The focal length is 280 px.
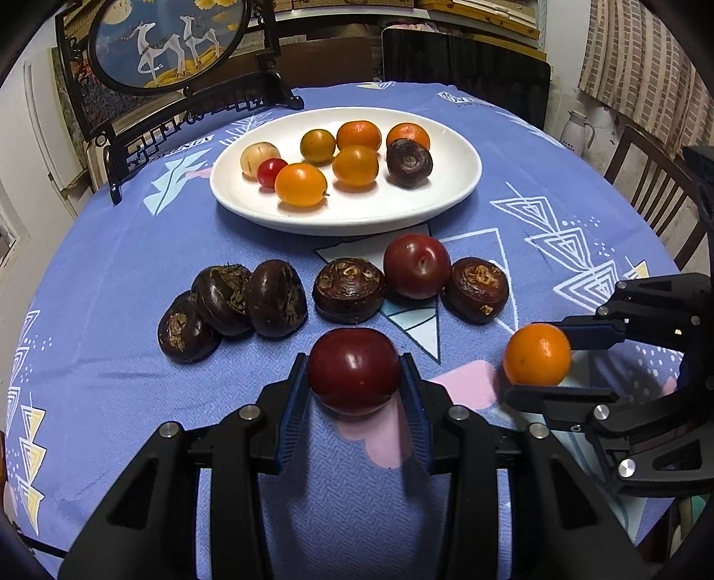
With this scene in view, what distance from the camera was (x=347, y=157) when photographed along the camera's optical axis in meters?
0.20

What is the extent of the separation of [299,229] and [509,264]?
0.491 feet

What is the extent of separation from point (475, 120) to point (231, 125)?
1.449 ft

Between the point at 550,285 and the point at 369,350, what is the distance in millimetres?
152

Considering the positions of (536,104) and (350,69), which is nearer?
(350,69)

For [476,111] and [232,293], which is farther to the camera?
[476,111]

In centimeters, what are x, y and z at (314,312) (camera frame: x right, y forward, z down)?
(-2.3, 15.9, 1.1)

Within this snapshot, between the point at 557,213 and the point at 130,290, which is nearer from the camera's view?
the point at 130,290

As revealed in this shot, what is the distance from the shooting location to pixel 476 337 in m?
0.14

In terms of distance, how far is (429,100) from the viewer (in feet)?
1.37

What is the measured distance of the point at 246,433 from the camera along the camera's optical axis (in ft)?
0.22

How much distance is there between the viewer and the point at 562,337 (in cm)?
10.1

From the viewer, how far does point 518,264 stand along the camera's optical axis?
17.5cm

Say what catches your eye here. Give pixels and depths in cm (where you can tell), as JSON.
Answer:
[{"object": "white jug", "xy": [575, 130]}, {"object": "dark red plum", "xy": [354, 369], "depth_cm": 9.8}, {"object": "white oval plate", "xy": [454, 191]}]

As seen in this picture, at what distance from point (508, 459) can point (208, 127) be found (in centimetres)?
59.2

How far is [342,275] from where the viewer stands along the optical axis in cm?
14.7

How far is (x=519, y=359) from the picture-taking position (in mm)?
105

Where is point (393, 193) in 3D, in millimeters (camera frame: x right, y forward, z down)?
(33, 218, -84)
